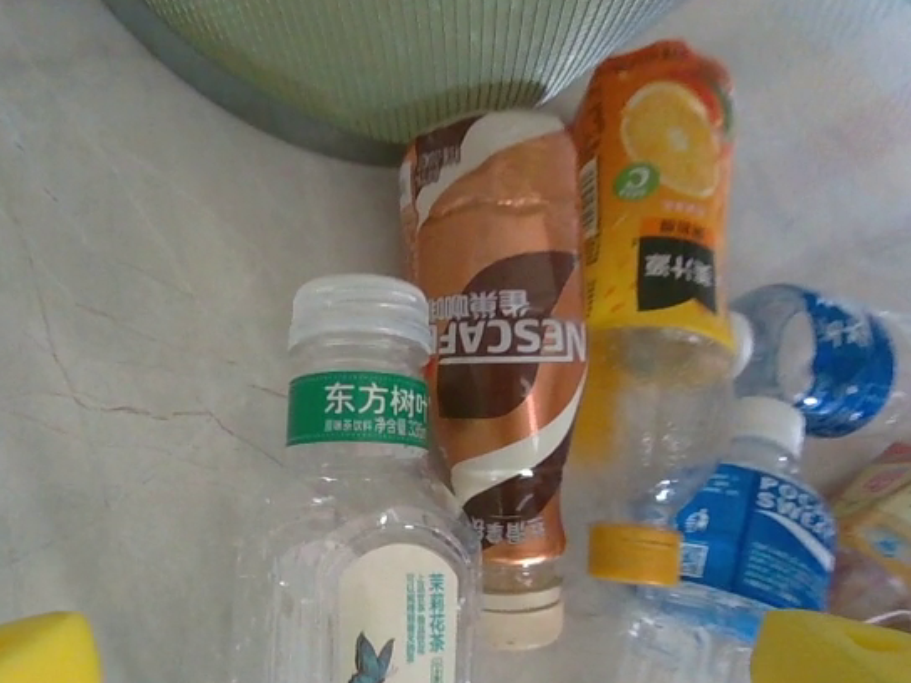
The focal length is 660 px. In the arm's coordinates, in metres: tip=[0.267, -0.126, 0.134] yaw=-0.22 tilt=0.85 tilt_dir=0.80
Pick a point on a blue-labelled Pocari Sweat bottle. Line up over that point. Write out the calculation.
Blue-labelled Pocari Sweat bottle: at (730, 566)
Spot straight below the gripper: (272, 616)
Gap right in the image ~ 0.156 m
Gap up in the image ~ 0.008 m
Image right, in the arm's axes = (cos(yaw), sin(yaw)) = (cos(-0.22), sin(-0.22)) = (0.976, -0.218)
Image up, in the arm's axes = (-sin(yaw), cos(yaw)) = (0.218, 0.976)
Move = gap right * image right + gap up * image up = 0.156 * (0.976, -0.218) + 0.008 * (0.218, 0.976) = (0.154, -0.026) m
New position = tip + move = (0.267, -0.126) + (0.154, -0.026) = (0.421, -0.152) m
Length of the move = sqrt(0.154**2 + (-0.026)**2) = 0.156 m
Lined up before moving (within 0.02 m)? 0.156 >= 0.02, so no
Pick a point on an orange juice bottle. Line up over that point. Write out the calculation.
Orange juice bottle: at (655, 196)
Spot straight below the gripper: (272, 616)
Gap right in the image ~ 0.130 m
Gap up in the image ~ 0.138 m
Image right, in the arm's axes = (cos(yaw), sin(yaw)) = (cos(-0.22), sin(-0.22)) = (0.976, -0.218)
Image up, in the arm's axes = (-sin(yaw), cos(yaw)) = (0.218, 0.976)
Move = gap right * image right + gap up * image up = 0.130 * (0.976, -0.218) + 0.138 * (0.218, 0.976) = (0.157, 0.106) m
New position = tip + move = (0.267, -0.126) + (0.157, 0.106) = (0.424, -0.020) m
Length of the move = sqrt(0.157**2 + 0.106**2) = 0.189 m
Lined up before moving (within 0.02 m)? 0.189 >= 0.02, so no
